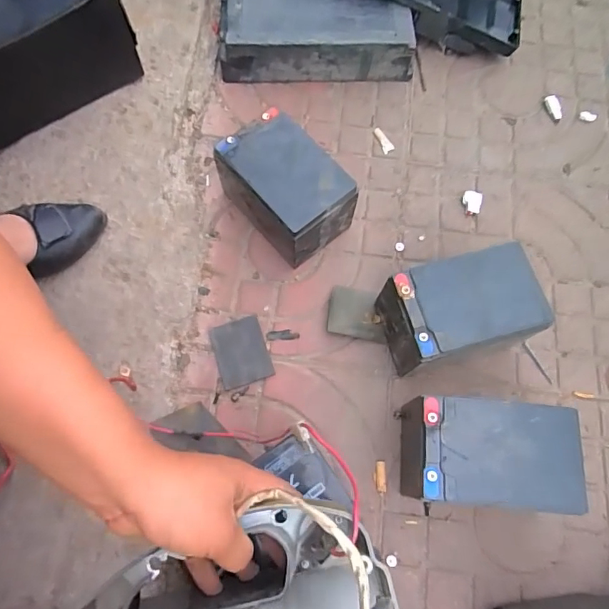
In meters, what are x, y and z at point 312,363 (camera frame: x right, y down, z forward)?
(0.009, 0.070, 0.563)

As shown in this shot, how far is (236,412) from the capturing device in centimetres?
54.3

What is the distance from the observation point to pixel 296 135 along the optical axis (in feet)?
1.787

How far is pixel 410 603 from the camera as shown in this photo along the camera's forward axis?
48.3 centimetres

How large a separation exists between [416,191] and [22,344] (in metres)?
0.524

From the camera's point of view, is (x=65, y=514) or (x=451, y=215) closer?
(x=65, y=514)

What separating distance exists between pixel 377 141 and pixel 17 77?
0.489m

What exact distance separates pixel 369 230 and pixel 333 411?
0.242 metres

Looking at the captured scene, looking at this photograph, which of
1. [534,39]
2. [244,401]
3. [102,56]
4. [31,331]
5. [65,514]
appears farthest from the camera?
[534,39]

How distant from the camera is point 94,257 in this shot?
55.3cm

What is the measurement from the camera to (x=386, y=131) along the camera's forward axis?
0.673 metres

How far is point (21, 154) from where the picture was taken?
0.591 m

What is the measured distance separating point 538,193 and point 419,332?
320mm

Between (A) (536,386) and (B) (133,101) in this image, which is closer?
(A) (536,386)

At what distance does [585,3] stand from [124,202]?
2.604 ft

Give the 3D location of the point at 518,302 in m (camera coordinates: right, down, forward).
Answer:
(0.216, -0.002, 0.479)

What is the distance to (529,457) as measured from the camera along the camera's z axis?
0.434 meters

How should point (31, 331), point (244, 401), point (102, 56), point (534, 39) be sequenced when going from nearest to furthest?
1. point (31, 331)
2. point (244, 401)
3. point (102, 56)
4. point (534, 39)

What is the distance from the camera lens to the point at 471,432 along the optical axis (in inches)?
17.31

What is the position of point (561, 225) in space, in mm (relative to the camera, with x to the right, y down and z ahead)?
(346, -106, 635)

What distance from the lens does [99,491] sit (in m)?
0.278

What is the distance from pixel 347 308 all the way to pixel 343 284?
3.4cm

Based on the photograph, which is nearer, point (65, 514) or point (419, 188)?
point (65, 514)
